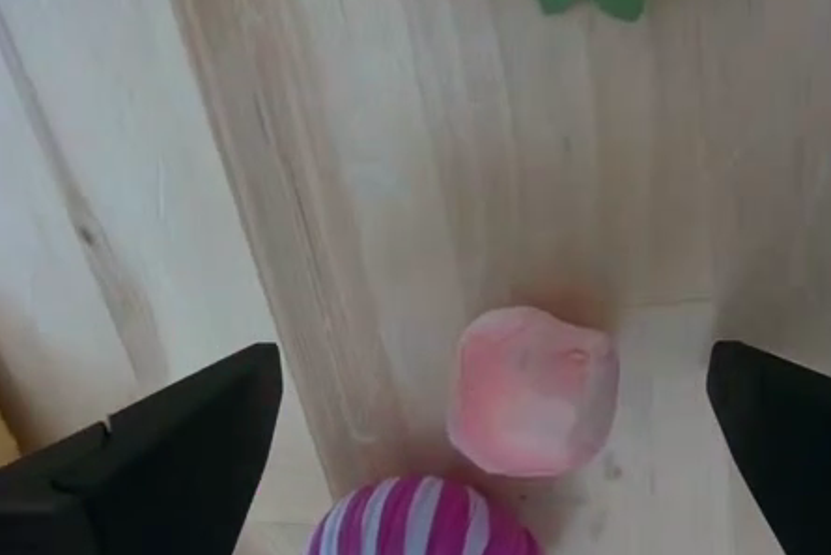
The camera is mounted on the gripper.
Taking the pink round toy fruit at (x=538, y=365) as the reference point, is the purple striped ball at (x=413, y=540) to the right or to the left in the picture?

Left

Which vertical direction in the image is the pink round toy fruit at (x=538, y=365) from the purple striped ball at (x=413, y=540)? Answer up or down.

Up

